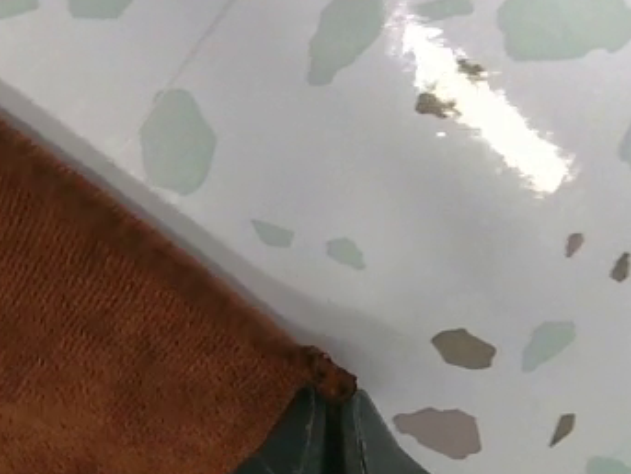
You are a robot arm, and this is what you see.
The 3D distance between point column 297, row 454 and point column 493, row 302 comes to 60 millimetres.
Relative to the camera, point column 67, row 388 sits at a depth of 149 millimetres.
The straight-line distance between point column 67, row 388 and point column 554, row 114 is 110 millimetres.
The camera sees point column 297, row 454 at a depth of 101 millimetres.
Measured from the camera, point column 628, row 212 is 138 millimetres away.
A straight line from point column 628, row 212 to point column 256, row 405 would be 83 millimetres long.
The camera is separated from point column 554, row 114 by 132 millimetres.
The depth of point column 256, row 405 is 148 millimetres.
